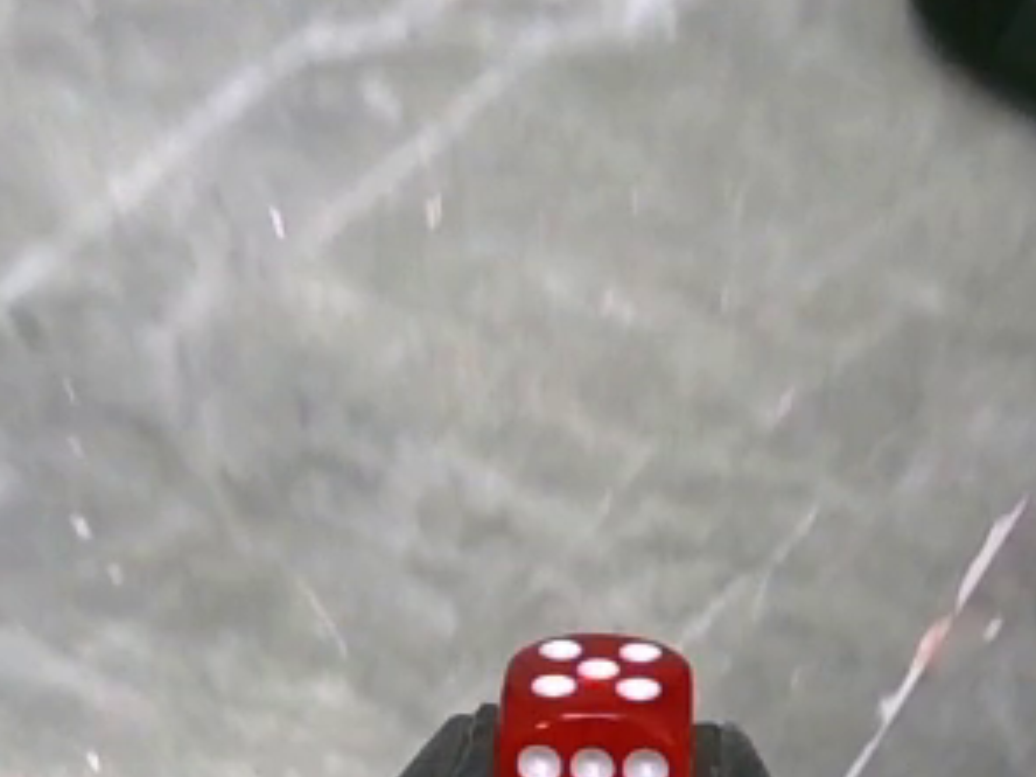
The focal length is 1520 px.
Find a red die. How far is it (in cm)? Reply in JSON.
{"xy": [589, 754], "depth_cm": 13.4}
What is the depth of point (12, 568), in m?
0.287
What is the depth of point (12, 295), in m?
0.287
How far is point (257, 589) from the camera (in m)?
0.289
